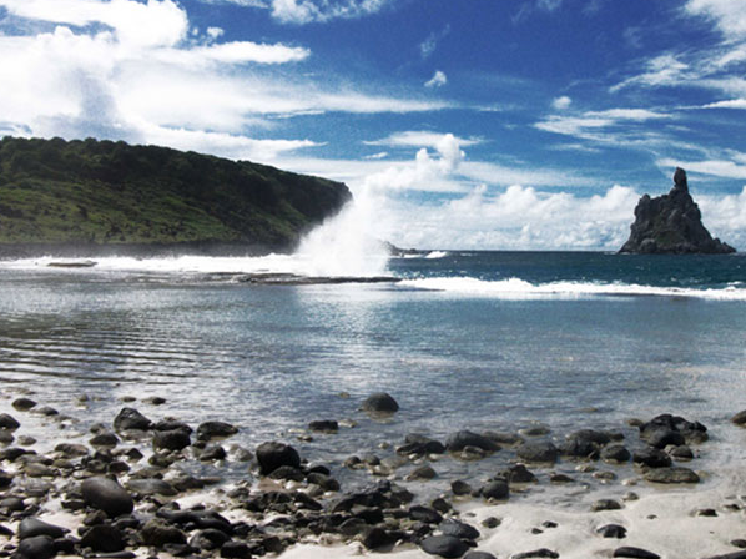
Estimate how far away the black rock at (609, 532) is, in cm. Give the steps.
Endpoints: (596, 530), (626, 532)
Physical span ~ 37.1 cm
Apparent span = sqrt((626 - 596)**2 + (532 - 530)**2) = 30 px
Focal length ~ 670 px
Distance = focal length * physical span / apparent span = 670 * 37.1 / 30 = 828.6 cm
